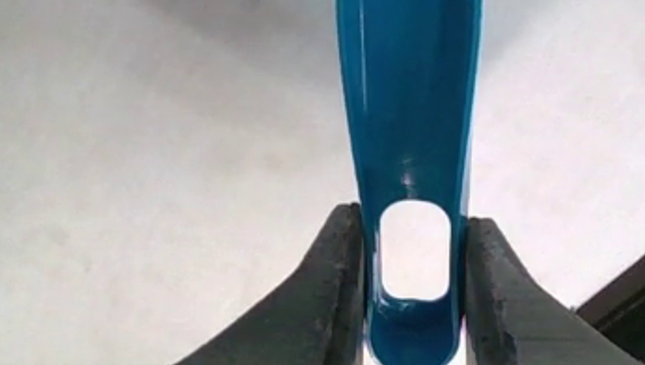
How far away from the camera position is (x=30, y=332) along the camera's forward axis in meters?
0.258

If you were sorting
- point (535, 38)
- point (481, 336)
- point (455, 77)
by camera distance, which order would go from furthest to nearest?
1. point (535, 38)
2. point (455, 77)
3. point (481, 336)

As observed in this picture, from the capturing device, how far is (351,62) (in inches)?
4.73

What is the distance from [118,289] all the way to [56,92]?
0.220 feet

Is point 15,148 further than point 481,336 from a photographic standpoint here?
Yes

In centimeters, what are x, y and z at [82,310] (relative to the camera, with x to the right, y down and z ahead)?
(-6.8, 3.6, 24.5)

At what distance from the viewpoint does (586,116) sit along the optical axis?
0.164 m

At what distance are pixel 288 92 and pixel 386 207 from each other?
5.4 cm

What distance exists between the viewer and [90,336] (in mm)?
254

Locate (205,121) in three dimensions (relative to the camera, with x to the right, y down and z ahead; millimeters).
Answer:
(-26, -14, 188)

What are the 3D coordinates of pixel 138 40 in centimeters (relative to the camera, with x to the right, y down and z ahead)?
(-3.8, -3.1, 17.6)

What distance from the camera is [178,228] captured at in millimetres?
213

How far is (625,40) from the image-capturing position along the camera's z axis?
0.150 metres

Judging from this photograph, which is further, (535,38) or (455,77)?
(535,38)

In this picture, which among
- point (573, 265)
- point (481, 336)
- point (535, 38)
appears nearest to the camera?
point (481, 336)

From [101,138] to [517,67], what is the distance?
100 millimetres

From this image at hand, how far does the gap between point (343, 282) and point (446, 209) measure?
0.102 feet

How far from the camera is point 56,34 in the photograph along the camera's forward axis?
0.591ft

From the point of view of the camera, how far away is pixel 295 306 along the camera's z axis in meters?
0.099

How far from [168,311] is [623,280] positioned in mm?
126

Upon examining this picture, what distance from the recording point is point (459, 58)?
119mm

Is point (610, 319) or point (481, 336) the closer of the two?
point (481, 336)
